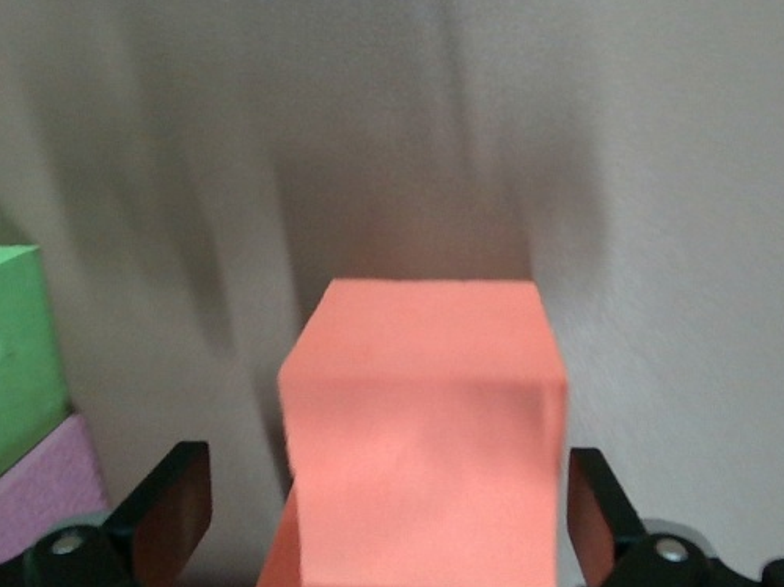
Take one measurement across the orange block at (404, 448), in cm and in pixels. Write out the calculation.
True size ≈ 5.7 cm
Endpoints: (285, 447), (564, 450)
Size in the image = √((564 − 285)² + (450 − 447)²) = 279 px
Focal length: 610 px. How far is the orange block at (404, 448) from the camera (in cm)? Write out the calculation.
Distance from the camera = focal length × true size / size in the image = 610 × 5.7 / 279 = 12.5 cm
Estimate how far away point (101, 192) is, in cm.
17.8
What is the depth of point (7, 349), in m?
0.174
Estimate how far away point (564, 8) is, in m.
0.159
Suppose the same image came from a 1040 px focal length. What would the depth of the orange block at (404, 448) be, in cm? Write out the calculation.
Distance from the camera = focal length × true size / size in the image = 1040 × 5.7 / 279 = 21.2 cm
